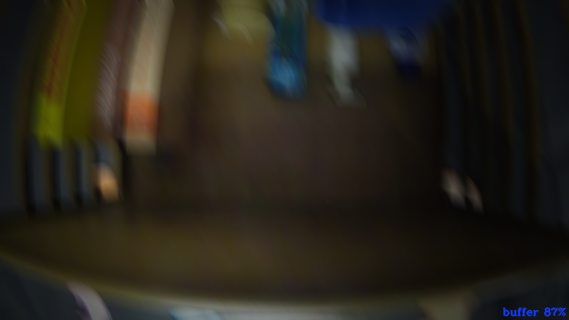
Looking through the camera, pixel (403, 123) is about 538mm away.
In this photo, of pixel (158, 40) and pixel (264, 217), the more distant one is pixel (264, 217).
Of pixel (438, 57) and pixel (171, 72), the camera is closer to pixel (171, 72).
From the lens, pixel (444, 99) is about 499mm away.
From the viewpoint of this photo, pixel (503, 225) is 313mm away.
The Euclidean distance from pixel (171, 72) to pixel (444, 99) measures 427mm.
